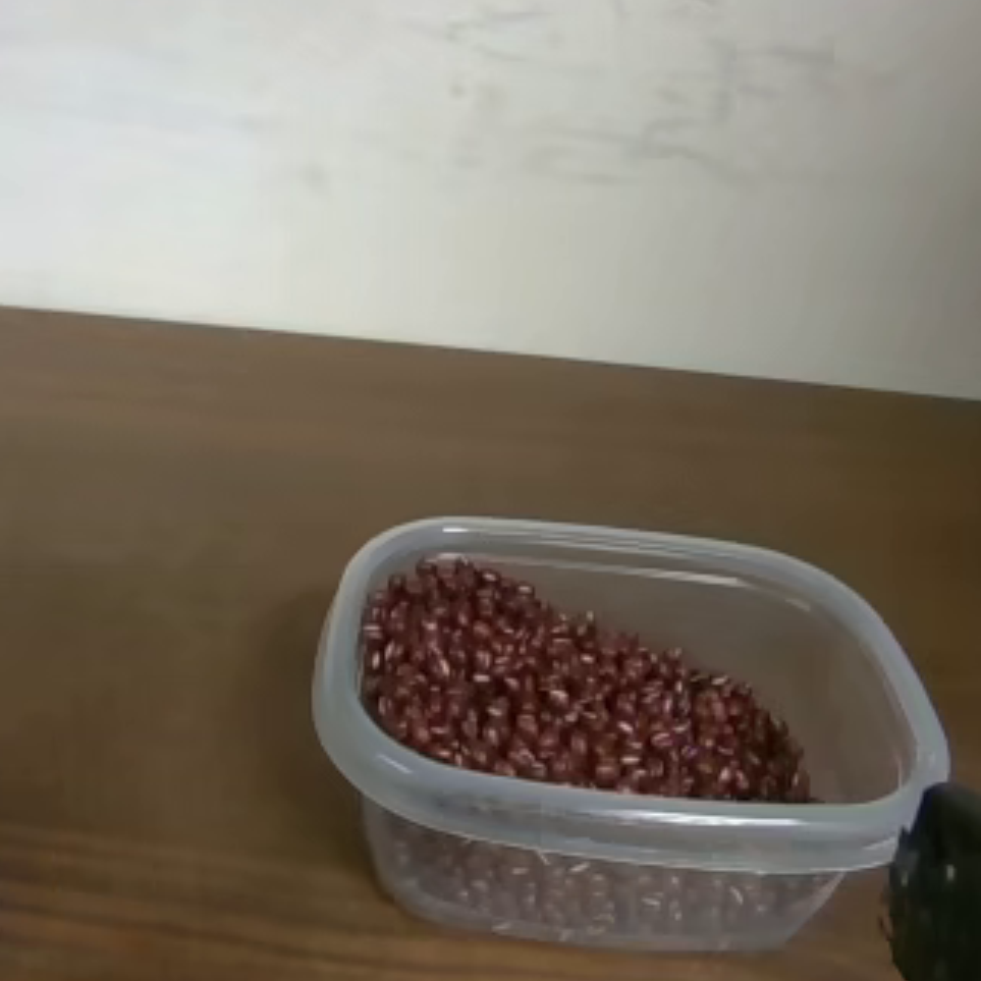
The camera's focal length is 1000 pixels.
Where's the container at (527, 860) relative to the claw, left or right? Reply in plain English.
Answer: Right, as far as I can tell.
how far do the fingers have to go forward to get to the container at (527, 860)
Reply in plain English.
Answer: I'd say 4 inches.
wrist view, fingers at the container at (527, 860), up or down? Reply in plain English.
Answer: That's a move down.
